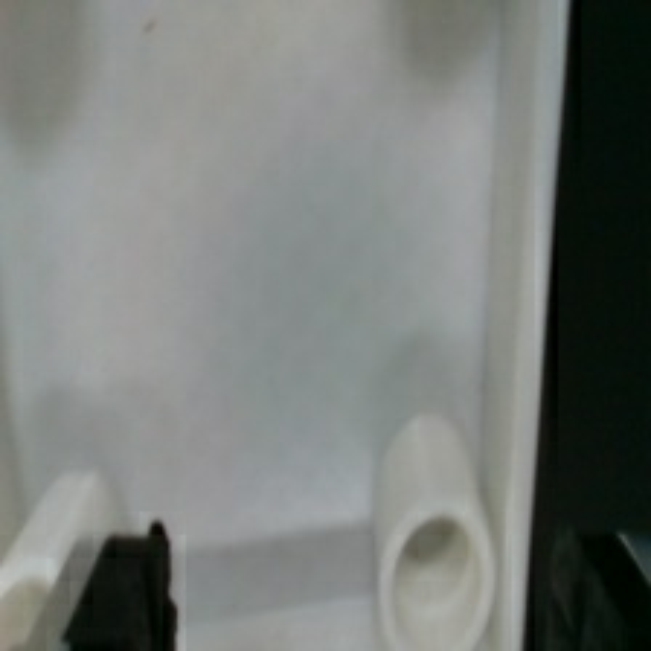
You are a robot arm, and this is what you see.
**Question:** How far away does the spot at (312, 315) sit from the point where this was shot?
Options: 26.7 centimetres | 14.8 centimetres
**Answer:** 14.8 centimetres

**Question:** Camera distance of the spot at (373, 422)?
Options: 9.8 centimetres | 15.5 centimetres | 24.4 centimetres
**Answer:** 15.5 centimetres

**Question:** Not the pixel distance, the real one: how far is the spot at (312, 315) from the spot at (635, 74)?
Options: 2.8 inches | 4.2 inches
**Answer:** 4.2 inches

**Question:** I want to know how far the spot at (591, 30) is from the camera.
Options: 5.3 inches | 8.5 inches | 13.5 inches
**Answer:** 5.3 inches

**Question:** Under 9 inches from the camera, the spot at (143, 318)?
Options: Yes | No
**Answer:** Yes

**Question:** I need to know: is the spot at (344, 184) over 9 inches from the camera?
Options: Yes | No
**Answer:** No

